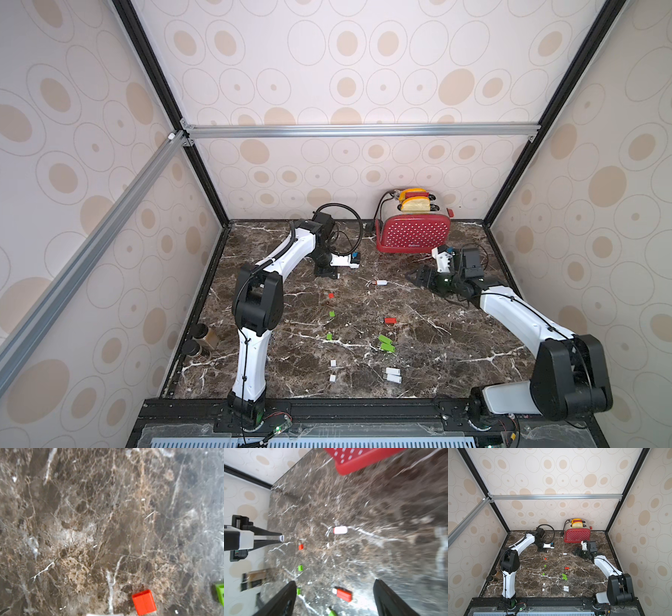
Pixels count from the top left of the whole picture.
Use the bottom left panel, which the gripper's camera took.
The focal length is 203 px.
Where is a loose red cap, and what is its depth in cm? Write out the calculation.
Pixel: (144, 602)
Edge pixels: (140, 591), (147, 613)
Size in pixels = √((147 − 140)² + (613 − 591)²) = 23 px
True size ≈ 1.9 cm
Depth = focal length × true size / size in pixels = 203 × 1.9 / 23 = 16.8 cm
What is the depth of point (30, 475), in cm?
17.4
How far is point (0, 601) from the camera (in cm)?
18.8
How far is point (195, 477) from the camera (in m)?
0.166
